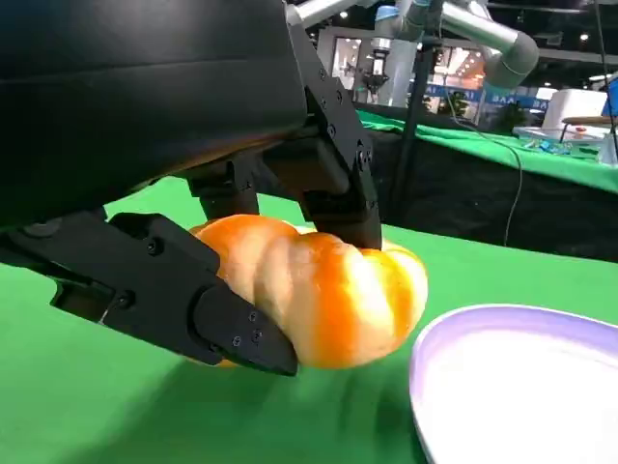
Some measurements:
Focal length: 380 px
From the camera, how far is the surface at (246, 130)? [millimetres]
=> Looks like 78 millimetres.
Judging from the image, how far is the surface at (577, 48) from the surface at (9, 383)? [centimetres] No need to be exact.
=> I get 655 centimetres.
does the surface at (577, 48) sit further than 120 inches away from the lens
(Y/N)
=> Y
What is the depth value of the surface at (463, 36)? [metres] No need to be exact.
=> 1.26 metres from the camera.
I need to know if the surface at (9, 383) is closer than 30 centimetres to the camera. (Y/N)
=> Y
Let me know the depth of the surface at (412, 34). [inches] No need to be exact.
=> Around 52 inches.
